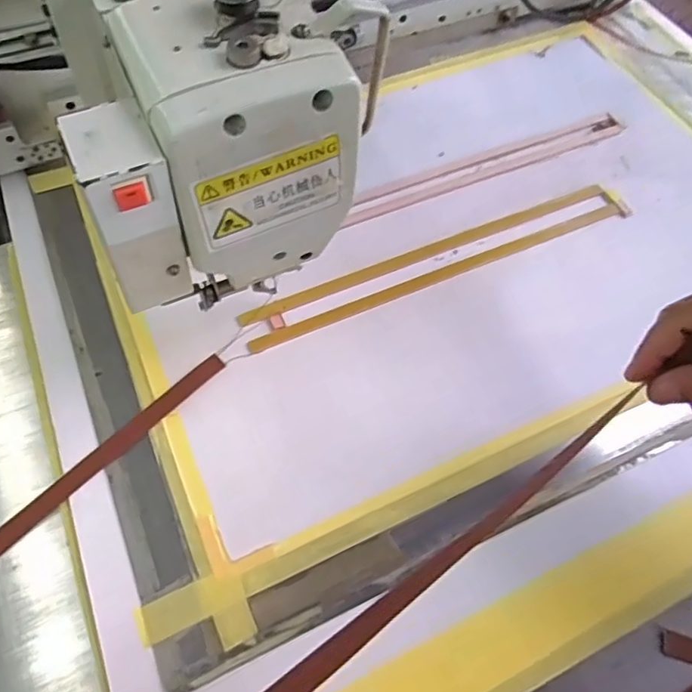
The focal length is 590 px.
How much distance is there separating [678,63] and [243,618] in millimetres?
762

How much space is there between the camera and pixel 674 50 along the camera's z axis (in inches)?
28.67

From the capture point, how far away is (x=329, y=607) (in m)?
0.421

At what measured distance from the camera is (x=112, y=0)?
314mm

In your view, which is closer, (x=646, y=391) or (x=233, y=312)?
(x=646, y=391)

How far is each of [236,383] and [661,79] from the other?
613 millimetres

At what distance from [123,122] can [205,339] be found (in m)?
0.239

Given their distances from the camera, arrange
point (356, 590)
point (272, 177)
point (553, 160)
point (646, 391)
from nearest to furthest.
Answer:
point (272, 177) < point (646, 391) < point (356, 590) < point (553, 160)

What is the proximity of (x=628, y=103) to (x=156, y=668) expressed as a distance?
28.85 inches

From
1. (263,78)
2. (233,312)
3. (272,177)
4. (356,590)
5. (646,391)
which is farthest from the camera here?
(233,312)

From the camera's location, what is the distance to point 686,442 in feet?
1.623

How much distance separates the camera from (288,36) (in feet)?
0.963

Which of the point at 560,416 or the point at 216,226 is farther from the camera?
the point at 560,416

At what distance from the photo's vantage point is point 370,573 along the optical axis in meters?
0.433

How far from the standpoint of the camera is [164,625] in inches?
15.88

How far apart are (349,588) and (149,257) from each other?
0.263 m

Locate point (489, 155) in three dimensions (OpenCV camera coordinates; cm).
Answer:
(14.9, -20.3, 61.9)

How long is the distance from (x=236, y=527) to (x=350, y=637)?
131 mm

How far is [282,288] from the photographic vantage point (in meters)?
0.512

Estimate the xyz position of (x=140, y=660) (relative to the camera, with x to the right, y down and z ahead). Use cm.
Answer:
(-13.5, 20.2, 39.3)

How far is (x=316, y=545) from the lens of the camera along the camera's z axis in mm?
435

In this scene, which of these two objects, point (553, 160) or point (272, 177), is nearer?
point (272, 177)

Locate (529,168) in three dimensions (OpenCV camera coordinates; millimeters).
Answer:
(189, -187, 618)
